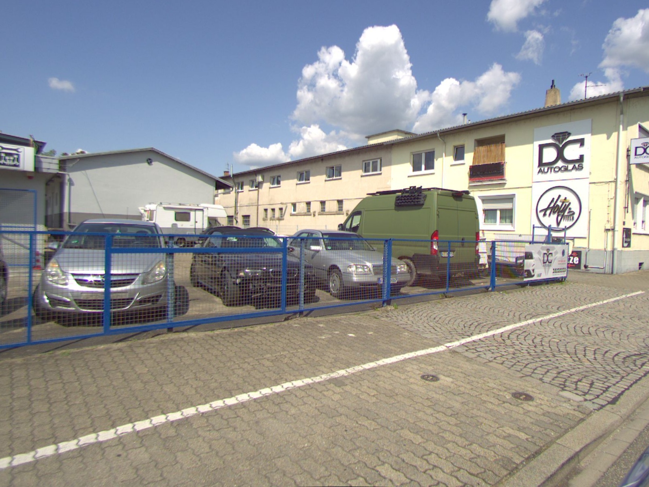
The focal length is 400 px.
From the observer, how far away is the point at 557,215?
18.1 m

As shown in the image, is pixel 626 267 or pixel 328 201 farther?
pixel 328 201

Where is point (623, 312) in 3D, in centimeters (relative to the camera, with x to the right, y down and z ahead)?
(581, 129, 755)

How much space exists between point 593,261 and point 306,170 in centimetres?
2290

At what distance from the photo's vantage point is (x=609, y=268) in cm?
1644

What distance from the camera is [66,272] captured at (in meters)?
5.50

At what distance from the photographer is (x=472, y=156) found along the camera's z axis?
21609mm

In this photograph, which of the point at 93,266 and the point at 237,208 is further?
the point at 237,208

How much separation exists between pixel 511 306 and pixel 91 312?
7292 millimetres

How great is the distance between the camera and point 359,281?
23.8 feet

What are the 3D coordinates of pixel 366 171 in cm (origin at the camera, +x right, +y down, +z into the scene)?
(325, -538, 3098)

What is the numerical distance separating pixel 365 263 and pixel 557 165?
14435mm

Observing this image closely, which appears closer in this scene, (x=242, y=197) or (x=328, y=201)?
(x=328, y=201)

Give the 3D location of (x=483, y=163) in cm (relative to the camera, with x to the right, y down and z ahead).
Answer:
(840, -407, 2077)

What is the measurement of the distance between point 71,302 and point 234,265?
2.07 metres

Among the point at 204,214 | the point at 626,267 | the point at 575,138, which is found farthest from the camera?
the point at 204,214

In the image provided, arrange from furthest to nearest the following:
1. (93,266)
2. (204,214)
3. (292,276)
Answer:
(204,214) > (292,276) > (93,266)

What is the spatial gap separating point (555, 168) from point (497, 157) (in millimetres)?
2929

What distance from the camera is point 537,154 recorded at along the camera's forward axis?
61.7ft

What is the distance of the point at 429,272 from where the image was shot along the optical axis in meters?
10.2

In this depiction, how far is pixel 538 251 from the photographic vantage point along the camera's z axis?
11.4m

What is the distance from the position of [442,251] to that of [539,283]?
5.36m

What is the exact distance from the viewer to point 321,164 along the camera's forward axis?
3250 cm
